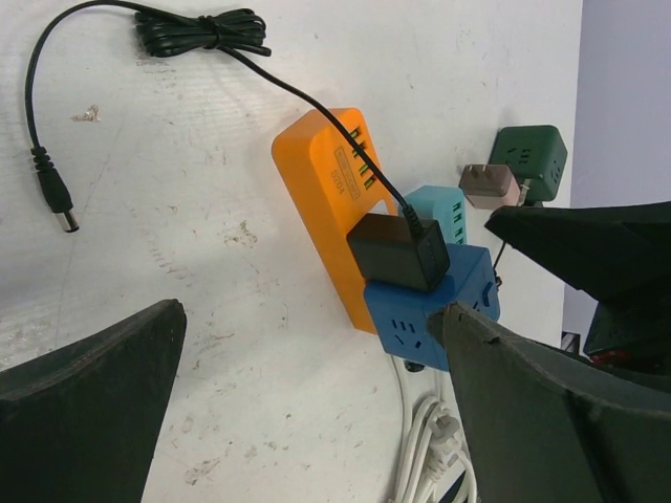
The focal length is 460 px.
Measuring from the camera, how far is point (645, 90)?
0.644 metres

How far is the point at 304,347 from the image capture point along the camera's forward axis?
299mm

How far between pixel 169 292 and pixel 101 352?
0.430 feet

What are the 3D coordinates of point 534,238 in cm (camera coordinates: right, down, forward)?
(10.6, -0.7, 24.3)

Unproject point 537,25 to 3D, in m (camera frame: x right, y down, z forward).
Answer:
(0.226, -0.254, 0.512)

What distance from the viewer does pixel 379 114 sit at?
0.325 m

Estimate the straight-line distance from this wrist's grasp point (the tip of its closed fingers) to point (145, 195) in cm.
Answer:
10.9

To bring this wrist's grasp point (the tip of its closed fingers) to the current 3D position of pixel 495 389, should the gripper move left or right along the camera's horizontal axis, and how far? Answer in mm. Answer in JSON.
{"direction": "right", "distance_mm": 44}

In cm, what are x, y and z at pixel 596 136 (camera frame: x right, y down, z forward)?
(40.0, -17.6, 70.1)

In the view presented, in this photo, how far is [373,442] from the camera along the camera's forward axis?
37.3cm

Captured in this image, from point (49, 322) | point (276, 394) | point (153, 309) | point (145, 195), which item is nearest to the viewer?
point (153, 309)

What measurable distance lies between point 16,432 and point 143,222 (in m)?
0.152

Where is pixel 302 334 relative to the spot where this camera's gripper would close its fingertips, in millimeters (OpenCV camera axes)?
(-14, 36, 147)

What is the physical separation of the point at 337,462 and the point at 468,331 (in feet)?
0.854

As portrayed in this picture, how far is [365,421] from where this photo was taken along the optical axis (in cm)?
36.1

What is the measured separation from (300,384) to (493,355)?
0.215m

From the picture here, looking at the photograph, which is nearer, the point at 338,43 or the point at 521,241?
the point at 521,241

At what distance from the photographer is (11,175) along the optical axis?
0.169 m

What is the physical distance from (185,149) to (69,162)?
0.174ft

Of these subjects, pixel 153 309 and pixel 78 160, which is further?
pixel 78 160

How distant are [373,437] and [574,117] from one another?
1.728 feet

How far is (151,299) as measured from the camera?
0.710 ft

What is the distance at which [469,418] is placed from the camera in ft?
0.400

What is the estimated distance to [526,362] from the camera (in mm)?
91

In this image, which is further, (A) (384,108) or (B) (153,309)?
(A) (384,108)

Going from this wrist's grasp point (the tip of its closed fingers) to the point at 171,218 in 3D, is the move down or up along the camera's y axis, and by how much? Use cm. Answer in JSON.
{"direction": "up", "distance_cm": 3.5}

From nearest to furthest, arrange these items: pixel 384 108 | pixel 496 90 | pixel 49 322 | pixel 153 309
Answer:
pixel 153 309 → pixel 49 322 → pixel 384 108 → pixel 496 90
